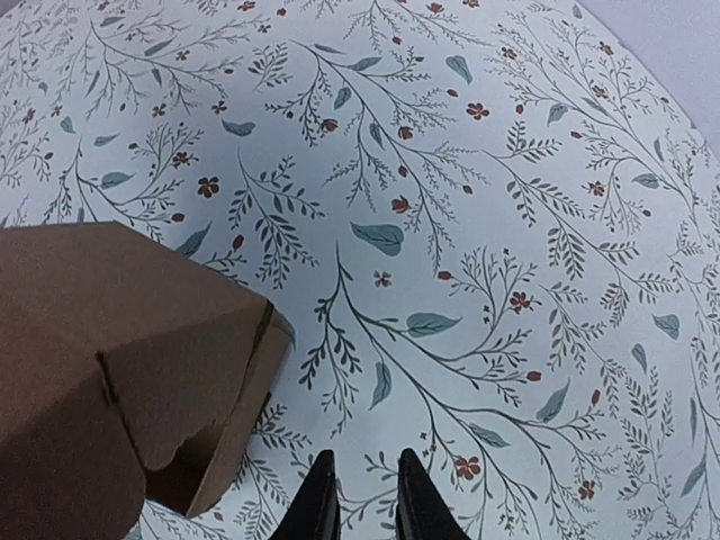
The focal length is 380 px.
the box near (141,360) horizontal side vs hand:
left
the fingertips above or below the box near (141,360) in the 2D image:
below
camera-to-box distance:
8.2 cm
